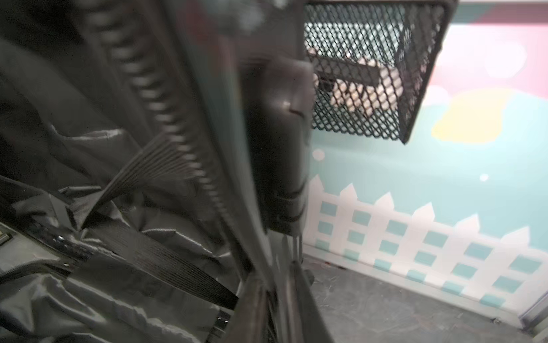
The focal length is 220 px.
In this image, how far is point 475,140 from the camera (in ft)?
0.950

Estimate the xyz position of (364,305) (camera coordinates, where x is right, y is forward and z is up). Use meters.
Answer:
(0.157, 0.400, -0.212)

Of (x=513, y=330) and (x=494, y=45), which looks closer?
(x=494, y=45)

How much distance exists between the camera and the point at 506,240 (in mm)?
342

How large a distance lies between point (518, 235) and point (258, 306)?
1.466ft

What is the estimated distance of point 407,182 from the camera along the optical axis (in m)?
0.358

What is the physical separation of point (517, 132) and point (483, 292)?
0.285m

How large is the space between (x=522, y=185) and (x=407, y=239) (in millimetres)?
175

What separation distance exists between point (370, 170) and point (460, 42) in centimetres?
19.3

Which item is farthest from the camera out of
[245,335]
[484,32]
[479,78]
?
[479,78]

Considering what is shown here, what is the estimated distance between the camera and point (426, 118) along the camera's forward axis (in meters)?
0.296

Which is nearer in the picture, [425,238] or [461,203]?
[461,203]

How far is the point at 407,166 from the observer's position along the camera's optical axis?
345 mm

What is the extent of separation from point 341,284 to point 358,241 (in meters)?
0.083

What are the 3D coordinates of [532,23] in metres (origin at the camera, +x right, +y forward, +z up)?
(0.261, 0.212, 0.139)

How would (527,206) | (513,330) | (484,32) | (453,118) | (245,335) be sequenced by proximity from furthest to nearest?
1. (513,330)
2. (527,206)
3. (453,118)
4. (484,32)
5. (245,335)

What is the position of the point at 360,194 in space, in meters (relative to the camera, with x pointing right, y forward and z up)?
(0.155, 0.402, -0.037)

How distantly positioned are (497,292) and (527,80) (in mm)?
338

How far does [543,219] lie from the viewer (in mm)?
308

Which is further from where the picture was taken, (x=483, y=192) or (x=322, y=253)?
(x=322, y=253)

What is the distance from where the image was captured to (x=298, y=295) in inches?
3.21

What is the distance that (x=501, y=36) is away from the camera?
0.737 feet

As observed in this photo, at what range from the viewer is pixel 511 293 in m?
0.382
